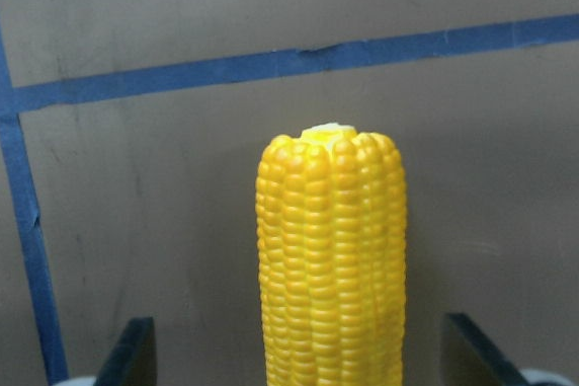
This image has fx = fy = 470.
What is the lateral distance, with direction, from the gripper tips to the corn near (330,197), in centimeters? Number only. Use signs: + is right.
1.0
